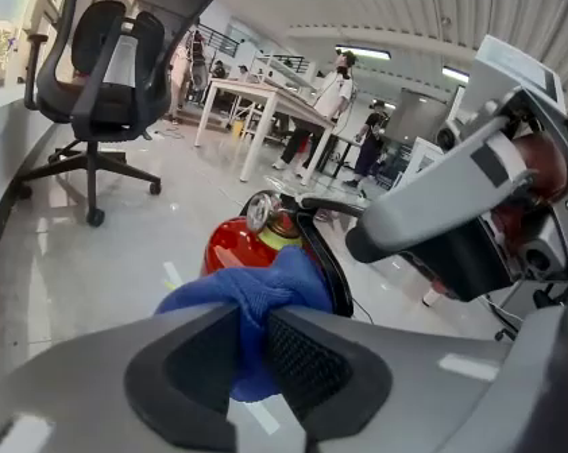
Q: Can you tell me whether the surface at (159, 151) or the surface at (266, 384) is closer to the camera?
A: The surface at (266, 384)
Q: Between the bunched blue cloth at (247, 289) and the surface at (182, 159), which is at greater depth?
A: The surface at (182, 159)
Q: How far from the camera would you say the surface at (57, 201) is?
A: About 20.1 inches
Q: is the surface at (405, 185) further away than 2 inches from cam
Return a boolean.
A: True
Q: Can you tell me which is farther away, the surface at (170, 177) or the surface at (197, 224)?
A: The surface at (170, 177)
